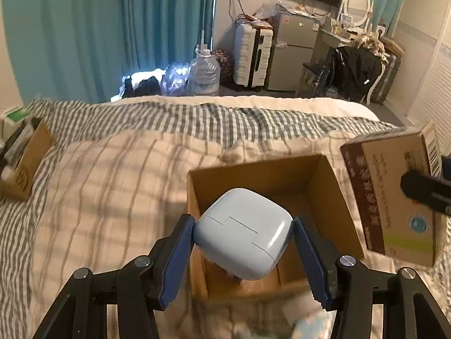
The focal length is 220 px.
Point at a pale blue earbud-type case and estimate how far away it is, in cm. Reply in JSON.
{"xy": [244, 233], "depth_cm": 10.4}
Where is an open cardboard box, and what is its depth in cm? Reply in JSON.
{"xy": [338, 205], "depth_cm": 30.2}
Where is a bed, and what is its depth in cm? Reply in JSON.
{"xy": [103, 176], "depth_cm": 32.6}
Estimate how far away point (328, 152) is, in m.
0.463
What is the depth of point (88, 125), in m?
0.461
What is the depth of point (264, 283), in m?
0.309
